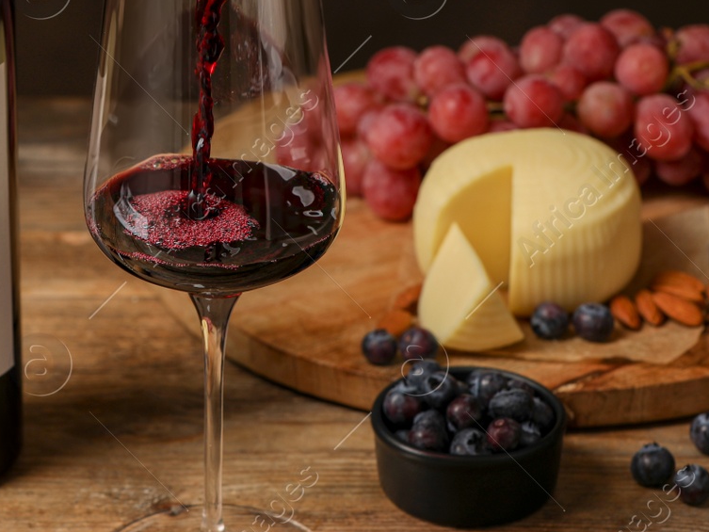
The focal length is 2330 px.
Query: Tell me which of the bunch of red grapes at (570,95) and the wine glass at (211,221) sits nearer to the lens.
a: the wine glass
b: the bunch of red grapes
Result: a
Query: need width of the bowl of blueberries at (467,444)
a: 6.7 cm
b: 4.3 cm
c: 2.7 cm
Result: a
Query: the black ceramic bowl at (469,473), width
a: 6.4 cm
b: 3.3 cm
c: 1.7 cm
d: 0.9 cm
Result: a
Query: How far is the bowl of blueberries at (467,444) located from the wine glass at (211,221)?
a: 28.1 cm
b: 13.9 cm
Result: b
